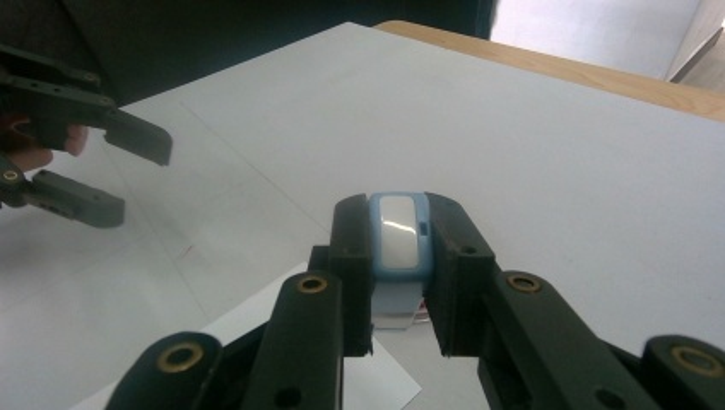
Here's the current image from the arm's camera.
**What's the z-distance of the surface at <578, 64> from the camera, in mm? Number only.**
441

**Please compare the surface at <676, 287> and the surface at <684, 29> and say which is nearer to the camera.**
surface at <676, 287>

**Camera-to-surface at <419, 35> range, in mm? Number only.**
552

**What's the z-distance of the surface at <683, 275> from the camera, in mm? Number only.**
203

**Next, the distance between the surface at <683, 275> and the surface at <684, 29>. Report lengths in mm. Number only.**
1458

